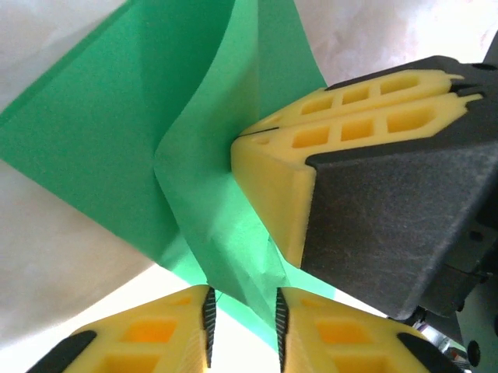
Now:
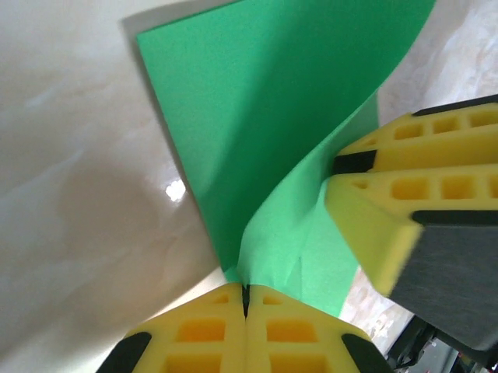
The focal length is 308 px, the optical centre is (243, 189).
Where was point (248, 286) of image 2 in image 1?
on the gripper
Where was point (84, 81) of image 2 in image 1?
out of view
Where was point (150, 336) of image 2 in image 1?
on the gripper
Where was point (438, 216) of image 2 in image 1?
moved
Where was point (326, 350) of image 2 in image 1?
on the gripper
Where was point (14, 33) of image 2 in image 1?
out of view
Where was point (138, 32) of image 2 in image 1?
out of view
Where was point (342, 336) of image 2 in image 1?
on the gripper
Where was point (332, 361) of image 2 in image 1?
on the gripper
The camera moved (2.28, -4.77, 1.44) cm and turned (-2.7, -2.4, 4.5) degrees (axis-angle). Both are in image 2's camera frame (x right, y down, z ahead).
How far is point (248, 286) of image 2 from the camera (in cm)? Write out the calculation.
Same point in image 1: it moves with the camera, so can't triangulate
Depth ≈ 8.8 cm
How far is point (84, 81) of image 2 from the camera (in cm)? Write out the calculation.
Same point in image 1: out of view, so can't triangulate
Depth ≈ 6.0 cm
